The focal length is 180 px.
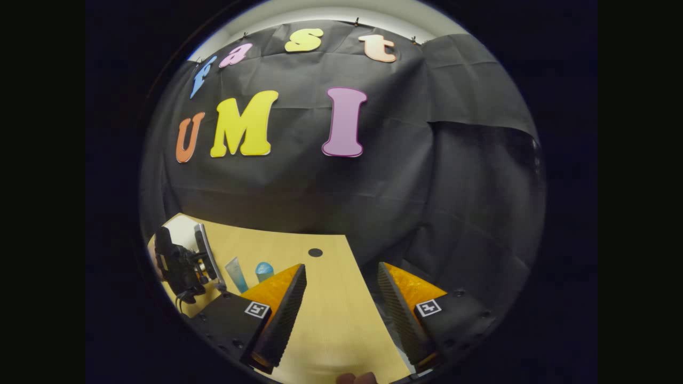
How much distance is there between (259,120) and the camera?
0.609m

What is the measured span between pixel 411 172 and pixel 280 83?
78.4 centimetres

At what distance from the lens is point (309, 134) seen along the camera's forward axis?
652mm

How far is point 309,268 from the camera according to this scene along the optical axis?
582 millimetres

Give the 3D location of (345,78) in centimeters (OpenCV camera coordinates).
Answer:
(3.3, -66.1, 57.8)

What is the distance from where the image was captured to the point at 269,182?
0.705 m

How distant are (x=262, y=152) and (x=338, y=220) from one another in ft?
1.597

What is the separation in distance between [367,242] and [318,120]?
2.300ft

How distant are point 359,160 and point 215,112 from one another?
76.3 centimetres

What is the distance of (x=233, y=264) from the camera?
354mm

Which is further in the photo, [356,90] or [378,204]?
[378,204]

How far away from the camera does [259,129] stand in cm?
62.5

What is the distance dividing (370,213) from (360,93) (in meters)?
0.640

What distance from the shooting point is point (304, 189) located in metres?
0.746

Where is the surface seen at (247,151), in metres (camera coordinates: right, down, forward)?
(-0.389, -0.282, 0.650)

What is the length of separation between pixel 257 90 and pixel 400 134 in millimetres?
708

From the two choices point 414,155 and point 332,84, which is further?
point 414,155

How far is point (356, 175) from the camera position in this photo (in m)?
0.757

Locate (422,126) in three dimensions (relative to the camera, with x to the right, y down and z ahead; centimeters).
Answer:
(44.0, -48.3, 74.5)

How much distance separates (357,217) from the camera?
830mm
